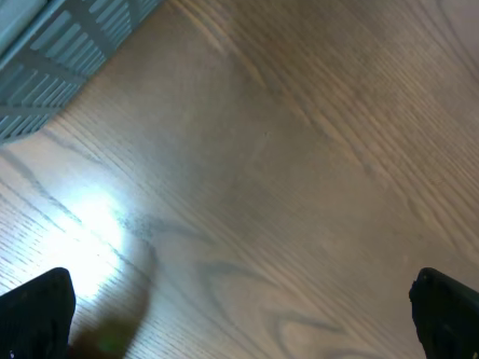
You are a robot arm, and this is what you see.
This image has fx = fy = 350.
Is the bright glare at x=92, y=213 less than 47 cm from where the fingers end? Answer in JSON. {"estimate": true}
